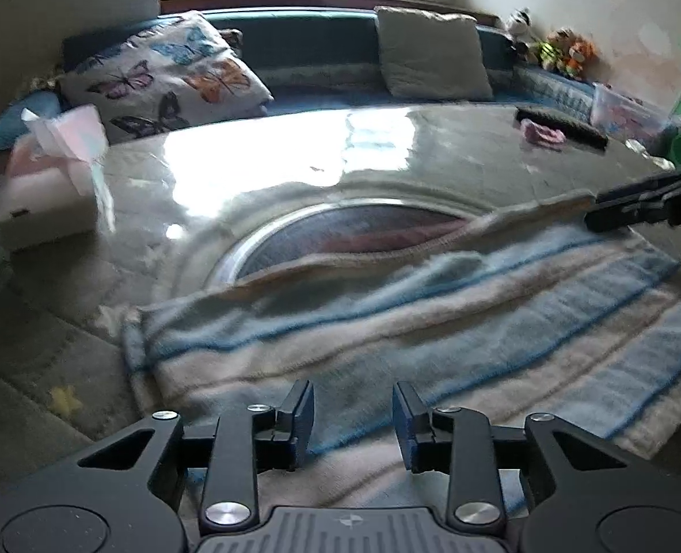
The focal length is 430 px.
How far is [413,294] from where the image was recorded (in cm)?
25.0

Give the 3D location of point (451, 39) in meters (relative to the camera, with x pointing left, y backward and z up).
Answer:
(-0.536, -1.835, 1.172)

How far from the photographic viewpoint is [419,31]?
177.9 cm

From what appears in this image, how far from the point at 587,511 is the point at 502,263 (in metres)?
0.250

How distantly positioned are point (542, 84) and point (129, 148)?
2.288 metres

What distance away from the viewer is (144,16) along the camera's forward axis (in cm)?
142.0

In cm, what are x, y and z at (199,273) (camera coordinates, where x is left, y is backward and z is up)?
(9.1, -26.7, 0.2)

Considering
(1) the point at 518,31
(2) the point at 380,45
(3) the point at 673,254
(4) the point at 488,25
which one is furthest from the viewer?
(4) the point at 488,25

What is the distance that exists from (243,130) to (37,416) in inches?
14.95

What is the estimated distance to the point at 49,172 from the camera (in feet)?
0.835

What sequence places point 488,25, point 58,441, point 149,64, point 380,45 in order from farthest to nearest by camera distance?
1. point 488,25
2. point 380,45
3. point 149,64
4. point 58,441

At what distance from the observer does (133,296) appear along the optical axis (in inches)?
9.62

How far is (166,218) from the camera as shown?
0.314m

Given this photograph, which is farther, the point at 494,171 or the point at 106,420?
the point at 494,171

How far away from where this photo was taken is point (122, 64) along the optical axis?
1186 millimetres

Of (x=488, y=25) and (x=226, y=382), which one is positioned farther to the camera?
(x=488, y=25)

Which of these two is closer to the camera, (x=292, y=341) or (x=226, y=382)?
(x=226, y=382)

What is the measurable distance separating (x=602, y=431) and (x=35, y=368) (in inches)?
11.99

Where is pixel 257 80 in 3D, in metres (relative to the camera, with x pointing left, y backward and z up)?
(0.303, -1.410, 0.704)

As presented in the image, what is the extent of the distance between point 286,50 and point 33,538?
1929 mm

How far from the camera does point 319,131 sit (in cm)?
47.6

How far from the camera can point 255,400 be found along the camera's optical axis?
0.596 ft

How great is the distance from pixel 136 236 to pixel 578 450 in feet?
0.996
